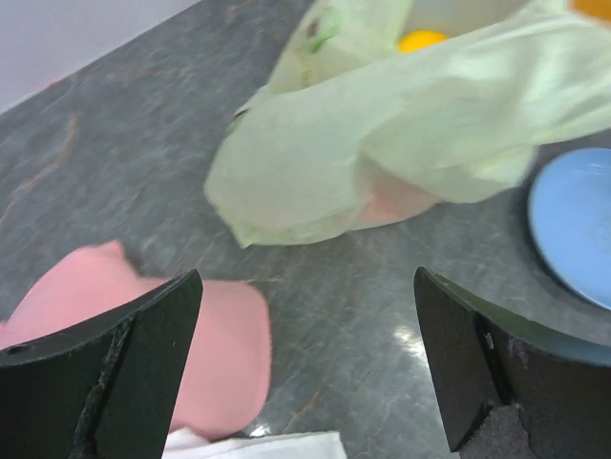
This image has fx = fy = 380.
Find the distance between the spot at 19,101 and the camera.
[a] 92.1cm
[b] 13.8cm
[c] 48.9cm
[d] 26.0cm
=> [c] 48.9cm
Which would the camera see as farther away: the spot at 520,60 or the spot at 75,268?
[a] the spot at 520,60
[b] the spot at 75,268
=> [b] the spot at 75,268
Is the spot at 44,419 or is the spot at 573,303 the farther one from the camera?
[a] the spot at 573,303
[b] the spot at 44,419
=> [a] the spot at 573,303
